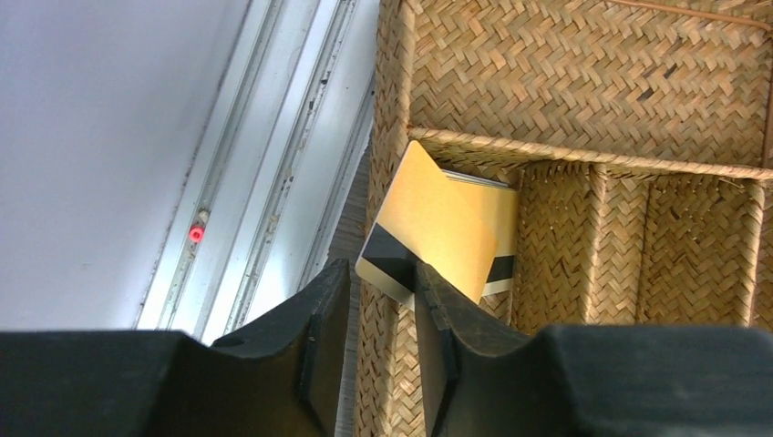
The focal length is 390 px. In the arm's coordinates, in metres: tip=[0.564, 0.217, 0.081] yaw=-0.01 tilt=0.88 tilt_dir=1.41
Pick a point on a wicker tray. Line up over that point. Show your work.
Wicker tray: pixel (607, 93)
Going straight down, the gripper lands at: (378, 267)
Gap right in the image ~ 0.133 m
Gap up in the image ~ 0.086 m
Image right, in the arm's axes = (cos(yaw), sin(yaw)) = (cos(-0.01), sin(-0.01)) = (1.000, -0.010)
Image up, in the arm's axes = (-sin(yaw), cos(yaw)) = (0.010, 1.000)
Move = gap right * image right + gap up * image up = 0.133 * (1.000, -0.010) + 0.086 * (0.010, 1.000) = (0.134, 0.085) m
Goal = tip + move = (0.564, 0.217) + (0.134, 0.085) = (0.698, 0.302) m
Distance to move = sqrt(0.134**2 + 0.085**2) = 0.159 m
Already lined up (within 0.02 m)? 0.159 >= 0.02, so no
